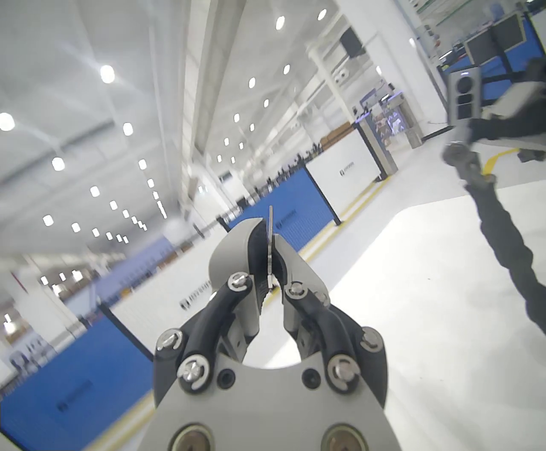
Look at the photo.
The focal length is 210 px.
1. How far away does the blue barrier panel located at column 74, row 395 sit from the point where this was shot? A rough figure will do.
73 in
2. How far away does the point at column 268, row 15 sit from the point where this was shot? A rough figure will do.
156 in
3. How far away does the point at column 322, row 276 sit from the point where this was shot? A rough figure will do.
87 in
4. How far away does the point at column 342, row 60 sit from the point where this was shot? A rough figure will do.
166 in
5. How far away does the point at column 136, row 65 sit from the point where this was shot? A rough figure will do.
140 in
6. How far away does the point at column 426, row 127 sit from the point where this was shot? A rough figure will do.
144 in
